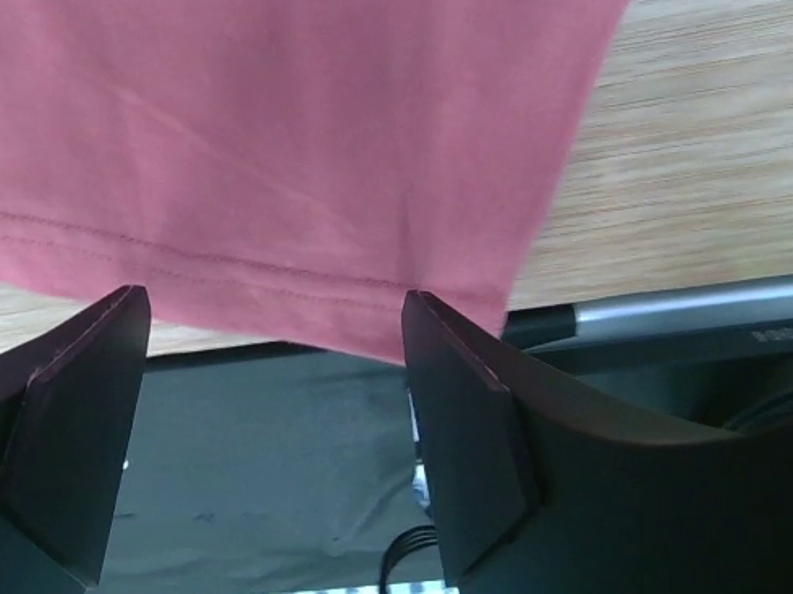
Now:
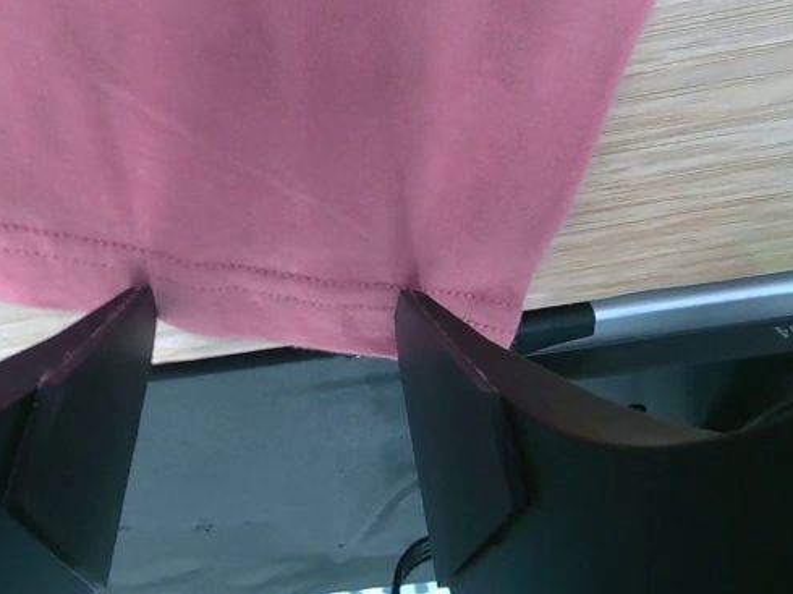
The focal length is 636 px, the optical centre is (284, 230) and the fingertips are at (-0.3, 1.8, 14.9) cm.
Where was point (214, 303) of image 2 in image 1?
[214, 296]
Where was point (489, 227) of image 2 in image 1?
[473, 227]
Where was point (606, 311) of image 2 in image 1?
[588, 313]
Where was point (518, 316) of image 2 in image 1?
[504, 316]
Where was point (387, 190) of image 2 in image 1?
[375, 189]
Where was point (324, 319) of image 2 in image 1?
[316, 313]
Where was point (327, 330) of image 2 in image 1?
[320, 325]
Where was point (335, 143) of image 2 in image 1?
[329, 145]
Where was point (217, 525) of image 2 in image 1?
[217, 515]
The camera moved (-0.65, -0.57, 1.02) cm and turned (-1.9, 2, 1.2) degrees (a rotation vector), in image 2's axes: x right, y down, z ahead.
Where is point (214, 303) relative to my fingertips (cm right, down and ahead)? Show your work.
Same point in image 1: (214, 296)
Lens distortion: small
Without the rotation = (214, 296) rotated by (1.9, -2, -1.2) degrees = (193, 277)
Parallax in y = 277 - 303 = -26 px
Pixels from centre = 277 - 230 = 47 px
Depth = (focal length * move down - pixels from centre * move ahead) / parallax = (636 * (-0.57) - 47 * 1.02) / (-26) = (-362.52 - 47.94) / (-26) = -410.46 / (-26) = 15.8 cm
Right of the camera = (x - centre x) * depth / focal length = (214 - 284) * 15.8 / 636 = -1.7 cm
Down from the camera = (y - centre y) * depth / focal length = (303 - 230) * 15.8 / 636 = 1.8 cm
Offset = (right, down, depth) - fingertips = (-1.7, 1.8, 15.8) - (-0.3, 1.8, 14.9) = (-1.4, 0.0, 0.9) cm
Between the fingers? maybe
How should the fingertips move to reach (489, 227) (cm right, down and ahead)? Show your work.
Same point in image 1: (473, 227)
Lens distortion: small
Without the rotation = (473, 227) rotated by (1.9, -2, -1.2) degrees = (449, 202)
Parallax in x = 449 - 489 = -40 px
Pixels from centre = 449 - 284 = 165 px
Depth = (focal length * move right - pixels from centre * move ahead) / parallax = (636 * (-0.65) - 165 * 1.02) / (-40) = (-413.4 - 168.3) / (-40) = -581.7 / (-40) = 14.5 cm
Right of the camera = (x - centre x) * depth / focal length = (489 - 284) * 14.5 / 636 = 4.7 cm
Down from the camera = (y - centre y) * depth / focal length = (227 - 230) * 14.5 / 636 = -0.1 cm
Offset = (right, down, depth) - fingertips = (4.7, -0.1, 14.5) - (-0.3, 1.8, 14.9) = (5.0, -1.9, -0.4) cm
Between the fingers? maybe
